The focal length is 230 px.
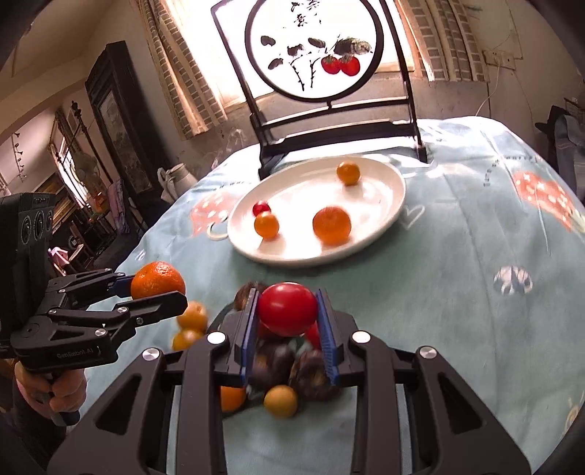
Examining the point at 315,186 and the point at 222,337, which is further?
the point at 315,186

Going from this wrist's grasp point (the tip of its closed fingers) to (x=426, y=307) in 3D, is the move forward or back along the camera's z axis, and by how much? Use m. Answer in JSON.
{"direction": "forward", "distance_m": 0.033}

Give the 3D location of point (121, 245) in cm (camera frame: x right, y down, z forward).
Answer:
(-143.6, 6.2, 153.0)

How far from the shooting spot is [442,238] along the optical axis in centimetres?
20.7

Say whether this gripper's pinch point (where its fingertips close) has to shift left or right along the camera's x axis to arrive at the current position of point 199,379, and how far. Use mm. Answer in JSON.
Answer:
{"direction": "left", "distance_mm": 29}

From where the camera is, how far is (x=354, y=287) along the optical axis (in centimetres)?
20.9

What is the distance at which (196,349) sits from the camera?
0.228 ft

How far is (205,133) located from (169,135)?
349 millimetres

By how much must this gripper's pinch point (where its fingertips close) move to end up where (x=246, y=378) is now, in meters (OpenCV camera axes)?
(-0.016, 0.013, -0.062)

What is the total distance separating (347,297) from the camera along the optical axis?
20.4cm

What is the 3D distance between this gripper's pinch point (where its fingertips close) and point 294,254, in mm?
138

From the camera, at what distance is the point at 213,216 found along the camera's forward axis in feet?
1.361

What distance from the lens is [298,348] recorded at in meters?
0.183

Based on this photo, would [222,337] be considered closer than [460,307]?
Yes

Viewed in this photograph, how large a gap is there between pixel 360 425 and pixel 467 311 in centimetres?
16.2

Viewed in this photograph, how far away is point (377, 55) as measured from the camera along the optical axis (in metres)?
0.278

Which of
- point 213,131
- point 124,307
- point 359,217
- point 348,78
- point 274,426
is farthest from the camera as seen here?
point 213,131

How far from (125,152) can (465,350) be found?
6.524 ft

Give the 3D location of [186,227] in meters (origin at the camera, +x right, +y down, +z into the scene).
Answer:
(-0.205, -0.023, 0.416)

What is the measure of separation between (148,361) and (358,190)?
0.330 meters

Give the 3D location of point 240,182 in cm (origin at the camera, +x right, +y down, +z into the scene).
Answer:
(-11.7, -13.2, 51.3)

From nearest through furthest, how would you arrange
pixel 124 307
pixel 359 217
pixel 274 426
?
pixel 124 307
pixel 274 426
pixel 359 217

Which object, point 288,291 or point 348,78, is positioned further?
point 348,78

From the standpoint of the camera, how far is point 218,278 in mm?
284

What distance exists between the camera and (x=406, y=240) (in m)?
0.228

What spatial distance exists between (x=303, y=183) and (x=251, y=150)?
404 mm

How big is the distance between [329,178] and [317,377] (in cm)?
31.9
